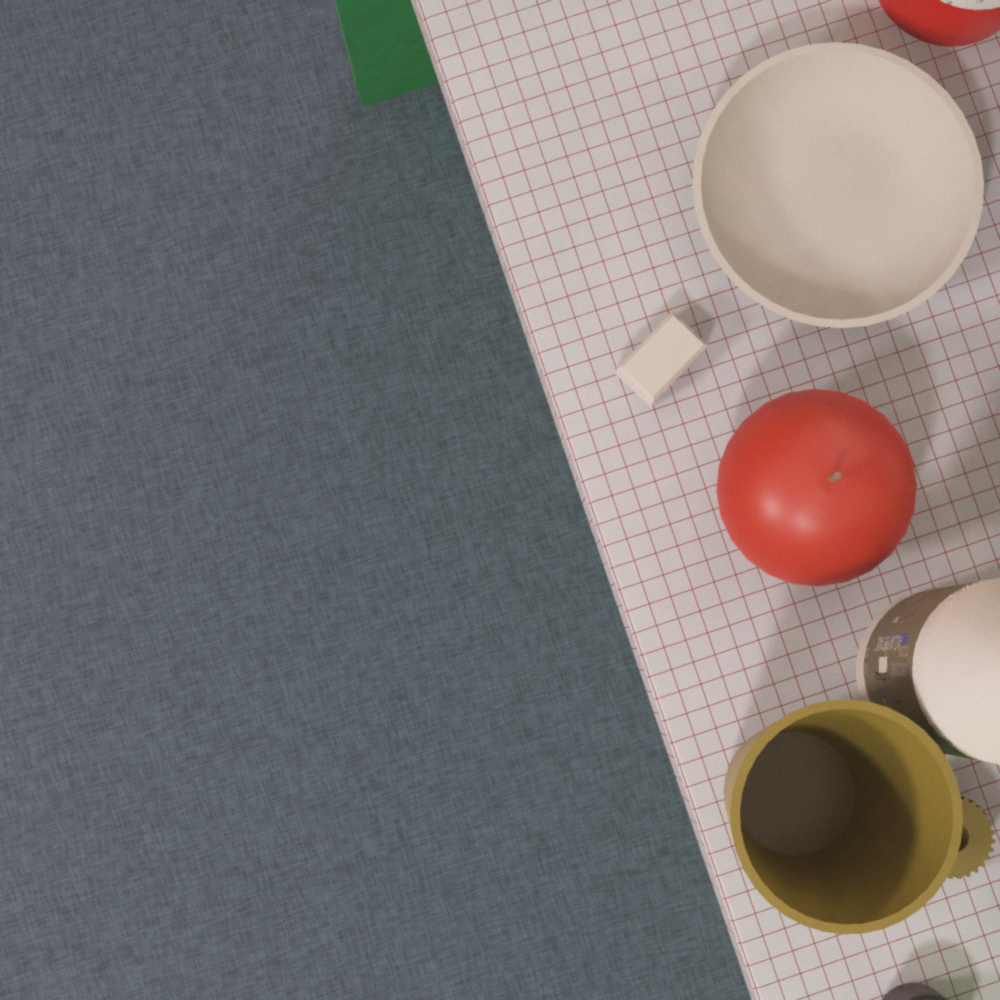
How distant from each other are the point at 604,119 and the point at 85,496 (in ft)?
3.160

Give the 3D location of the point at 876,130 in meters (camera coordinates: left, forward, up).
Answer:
(-0.141, 0.690, 0.139)

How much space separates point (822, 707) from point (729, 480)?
10.0cm

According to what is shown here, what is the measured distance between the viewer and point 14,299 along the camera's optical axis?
5.184 feet

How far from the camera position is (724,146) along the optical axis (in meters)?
0.681

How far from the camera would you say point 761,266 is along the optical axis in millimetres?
682

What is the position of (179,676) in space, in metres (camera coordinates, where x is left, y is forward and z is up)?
(0.270, 1.551, -0.149)

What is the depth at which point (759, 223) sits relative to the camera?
0.688 m

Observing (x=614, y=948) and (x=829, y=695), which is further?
(x=614, y=948)

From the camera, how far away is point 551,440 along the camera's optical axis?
156.9 centimetres

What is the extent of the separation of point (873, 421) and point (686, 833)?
0.958m

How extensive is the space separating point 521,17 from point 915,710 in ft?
0.986

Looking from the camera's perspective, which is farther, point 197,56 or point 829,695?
point 197,56

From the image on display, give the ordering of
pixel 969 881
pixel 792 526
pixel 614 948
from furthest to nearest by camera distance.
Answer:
pixel 614 948, pixel 969 881, pixel 792 526

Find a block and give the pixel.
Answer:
(661,358)

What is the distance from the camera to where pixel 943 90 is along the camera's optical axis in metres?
0.672

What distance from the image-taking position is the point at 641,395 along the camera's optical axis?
0.680m

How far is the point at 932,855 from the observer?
57.7cm
